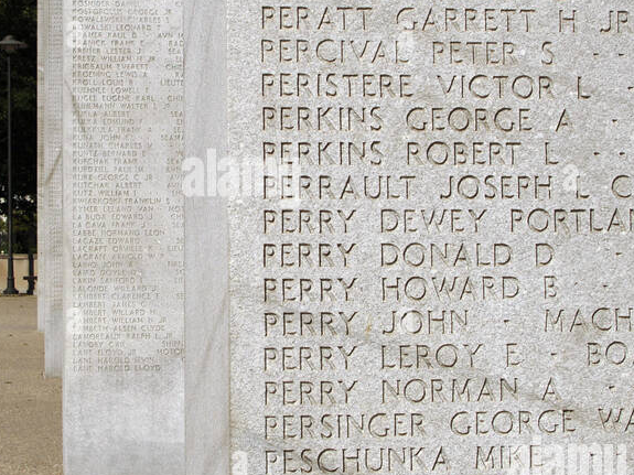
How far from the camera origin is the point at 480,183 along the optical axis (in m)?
3.11

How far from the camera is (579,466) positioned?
310 centimetres

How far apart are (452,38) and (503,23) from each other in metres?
0.14

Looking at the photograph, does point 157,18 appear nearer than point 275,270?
No

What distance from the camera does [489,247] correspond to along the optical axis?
3110mm

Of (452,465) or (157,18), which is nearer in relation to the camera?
(452,465)

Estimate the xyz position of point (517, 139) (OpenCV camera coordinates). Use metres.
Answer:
(0.51, -0.25, 3.13)

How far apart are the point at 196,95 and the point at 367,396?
1.04 m

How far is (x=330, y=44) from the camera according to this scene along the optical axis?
3019 millimetres

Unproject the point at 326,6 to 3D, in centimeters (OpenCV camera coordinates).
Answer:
(2, -58, 302)

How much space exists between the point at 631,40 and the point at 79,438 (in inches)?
213

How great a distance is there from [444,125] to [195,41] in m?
0.84

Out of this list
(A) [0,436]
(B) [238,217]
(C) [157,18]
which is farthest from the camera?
(A) [0,436]

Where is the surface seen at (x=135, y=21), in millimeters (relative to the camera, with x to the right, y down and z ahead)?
(-1202, -1427, 7925)

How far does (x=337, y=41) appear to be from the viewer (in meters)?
3.03

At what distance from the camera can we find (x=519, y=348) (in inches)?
122

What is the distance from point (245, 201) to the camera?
2973mm

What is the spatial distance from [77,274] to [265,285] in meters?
4.98

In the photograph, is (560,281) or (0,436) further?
(0,436)

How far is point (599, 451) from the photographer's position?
10.2 ft

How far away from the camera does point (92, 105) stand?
7860mm

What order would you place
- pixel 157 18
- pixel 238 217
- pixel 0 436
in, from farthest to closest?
pixel 0 436
pixel 157 18
pixel 238 217

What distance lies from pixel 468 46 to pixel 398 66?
0.63ft
